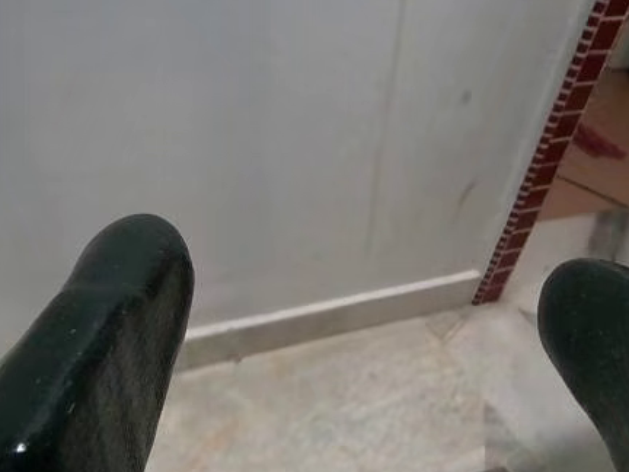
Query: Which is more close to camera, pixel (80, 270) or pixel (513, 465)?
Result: pixel (80, 270)
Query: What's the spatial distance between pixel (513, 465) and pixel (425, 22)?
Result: approximately 27.2 inches
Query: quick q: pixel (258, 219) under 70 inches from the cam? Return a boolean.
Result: true
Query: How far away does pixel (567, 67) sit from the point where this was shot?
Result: approximately 34.7 inches
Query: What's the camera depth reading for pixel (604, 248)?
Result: approximately 54.9 inches
